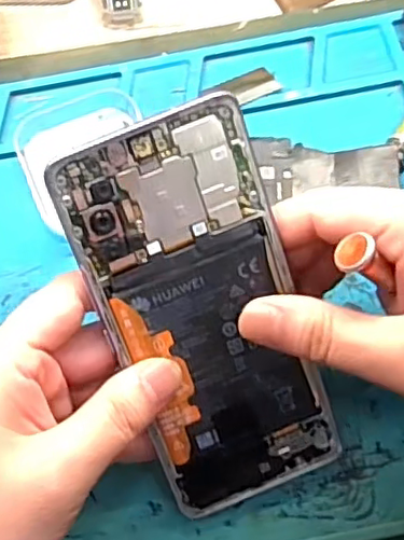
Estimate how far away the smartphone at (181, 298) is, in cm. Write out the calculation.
Edges: (135, 123), (282, 484)
True size across the view ≈ 14.9 cm
Size in pixels = √((282 - 135)² + (484 - 123)²) = 390 px
Focal length ≈ 650 px
Depth = focal length × true size / size in pixels = 650 × 14.9 / 390 = 24.8 cm
